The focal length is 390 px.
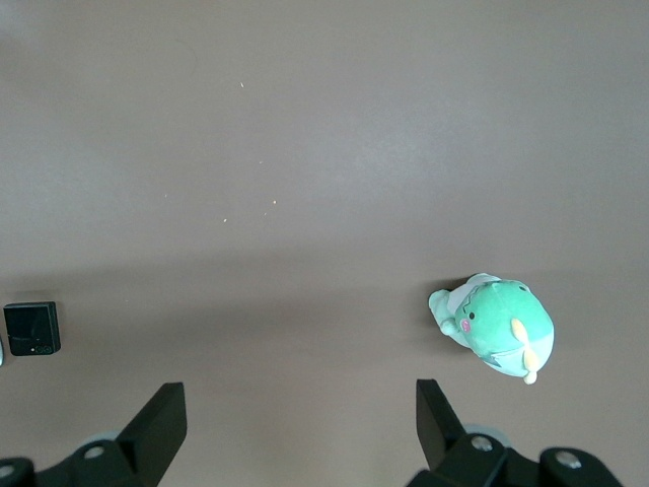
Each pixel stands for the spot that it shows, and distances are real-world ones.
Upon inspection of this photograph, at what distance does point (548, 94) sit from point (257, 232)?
47.8 centimetres

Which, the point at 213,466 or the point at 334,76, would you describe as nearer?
the point at 334,76

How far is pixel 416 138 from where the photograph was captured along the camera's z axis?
58.3 centimetres

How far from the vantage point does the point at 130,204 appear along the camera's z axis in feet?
1.98

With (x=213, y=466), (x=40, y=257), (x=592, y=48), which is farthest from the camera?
(x=213, y=466)

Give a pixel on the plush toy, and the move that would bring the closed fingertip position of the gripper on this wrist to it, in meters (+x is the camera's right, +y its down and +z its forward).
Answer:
[498, 325], offset (0.202, 0.030, 0.272)

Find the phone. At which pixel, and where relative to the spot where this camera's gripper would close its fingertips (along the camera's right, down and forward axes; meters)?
(31, 329), offset (-0.458, 0.074, 0.454)

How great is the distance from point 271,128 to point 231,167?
0.276 ft

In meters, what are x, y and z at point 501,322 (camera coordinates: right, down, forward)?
(0.194, 0.086, 0.435)

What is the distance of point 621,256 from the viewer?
599 millimetres

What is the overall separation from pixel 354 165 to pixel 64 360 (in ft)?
1.86

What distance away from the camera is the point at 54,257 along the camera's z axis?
61.6cm

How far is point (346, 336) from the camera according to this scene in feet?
2.05

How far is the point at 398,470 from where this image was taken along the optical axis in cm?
65.5

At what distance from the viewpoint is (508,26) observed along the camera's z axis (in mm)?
560

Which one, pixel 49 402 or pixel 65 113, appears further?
pixel 49 402

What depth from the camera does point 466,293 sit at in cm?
52.2

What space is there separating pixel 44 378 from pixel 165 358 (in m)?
0.21

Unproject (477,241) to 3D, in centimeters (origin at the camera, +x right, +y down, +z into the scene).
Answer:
(23.0, -0.5, 60.0)
